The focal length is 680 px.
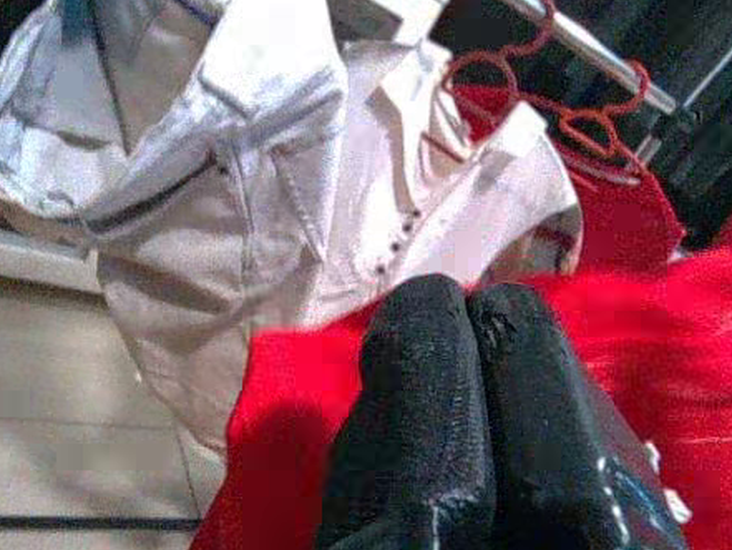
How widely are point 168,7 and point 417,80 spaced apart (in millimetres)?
267

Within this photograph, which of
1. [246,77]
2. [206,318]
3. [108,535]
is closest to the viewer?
[246,77]

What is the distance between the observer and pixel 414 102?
0.727 m

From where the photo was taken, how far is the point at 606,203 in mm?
847

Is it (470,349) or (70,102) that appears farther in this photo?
(70,102)

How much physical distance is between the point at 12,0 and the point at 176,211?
20.3 cm

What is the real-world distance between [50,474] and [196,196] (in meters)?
0.625

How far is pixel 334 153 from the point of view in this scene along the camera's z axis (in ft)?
1.797

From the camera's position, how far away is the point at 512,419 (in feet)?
0.216

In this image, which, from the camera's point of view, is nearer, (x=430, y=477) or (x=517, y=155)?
(x=430, y=477)

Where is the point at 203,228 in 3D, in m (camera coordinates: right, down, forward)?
(-0.144, -0.042, 0.607)

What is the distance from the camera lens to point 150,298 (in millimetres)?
651

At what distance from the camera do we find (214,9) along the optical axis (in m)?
0.568

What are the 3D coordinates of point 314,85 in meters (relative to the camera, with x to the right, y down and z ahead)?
(-0.039, -0.147, 0.521)

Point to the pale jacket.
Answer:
(188, 142)

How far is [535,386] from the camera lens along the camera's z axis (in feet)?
0.223

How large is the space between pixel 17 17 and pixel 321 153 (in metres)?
0.256

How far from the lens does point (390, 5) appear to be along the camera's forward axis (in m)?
1.209
